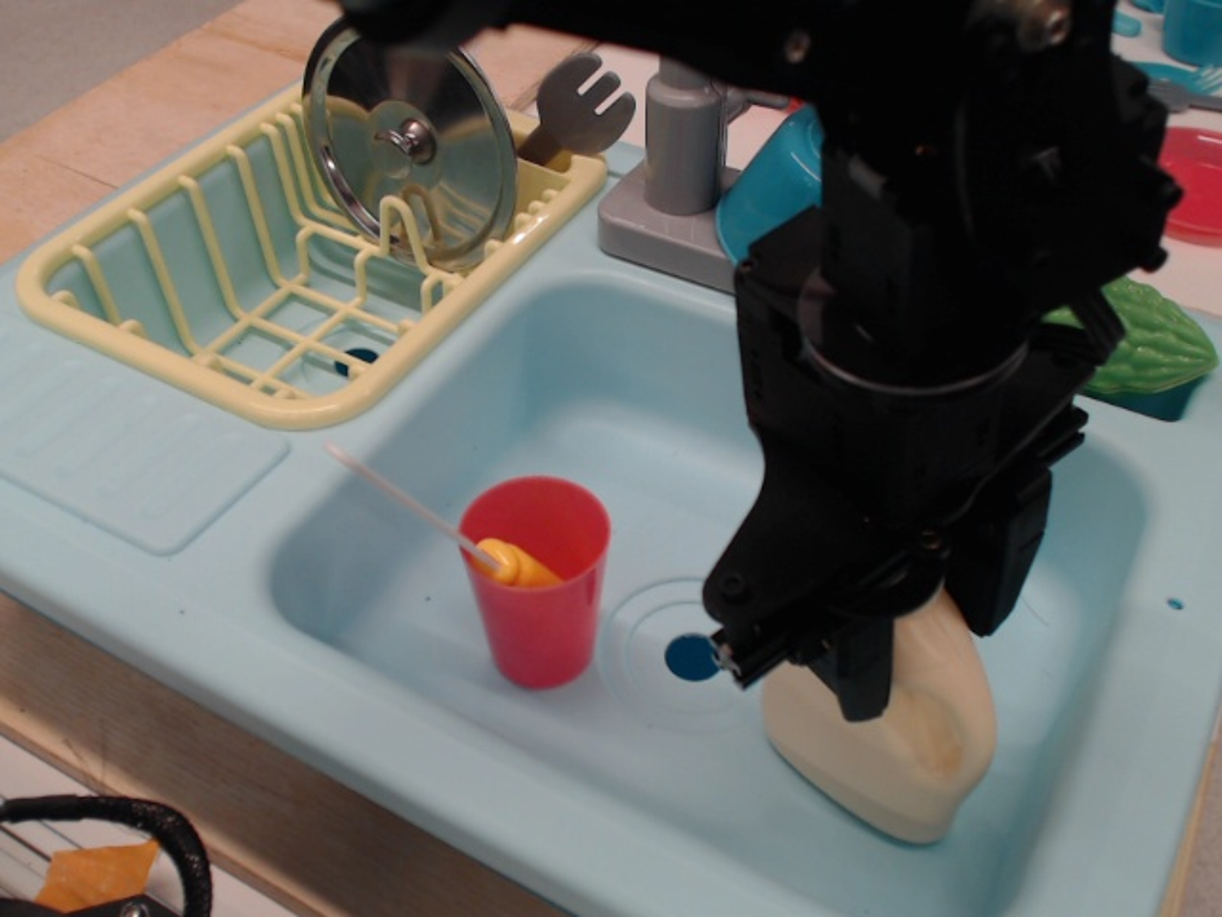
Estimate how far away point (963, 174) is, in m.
0.152
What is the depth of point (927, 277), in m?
0.175
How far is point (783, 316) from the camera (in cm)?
21.4
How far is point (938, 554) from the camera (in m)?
0.284
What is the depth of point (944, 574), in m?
0.287
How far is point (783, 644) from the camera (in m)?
0.238
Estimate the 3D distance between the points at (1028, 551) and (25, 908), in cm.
23.8
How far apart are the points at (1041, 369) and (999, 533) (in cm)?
3.7
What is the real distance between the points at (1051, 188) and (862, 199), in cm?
2.8
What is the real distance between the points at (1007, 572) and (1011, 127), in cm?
13.7
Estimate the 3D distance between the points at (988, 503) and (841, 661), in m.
0.049
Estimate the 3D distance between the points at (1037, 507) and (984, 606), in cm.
3.9
